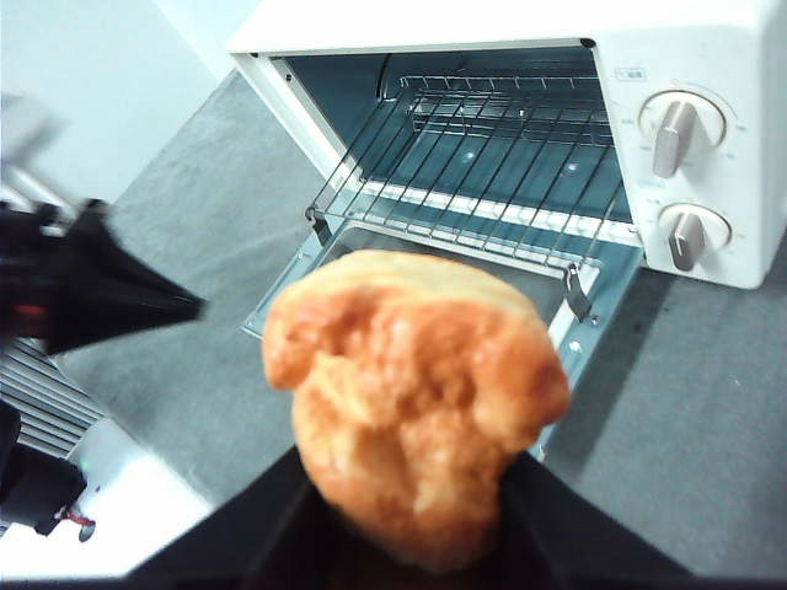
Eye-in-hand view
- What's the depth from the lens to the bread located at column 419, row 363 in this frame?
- 0.078 meters
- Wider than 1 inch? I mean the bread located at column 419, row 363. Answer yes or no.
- Yes
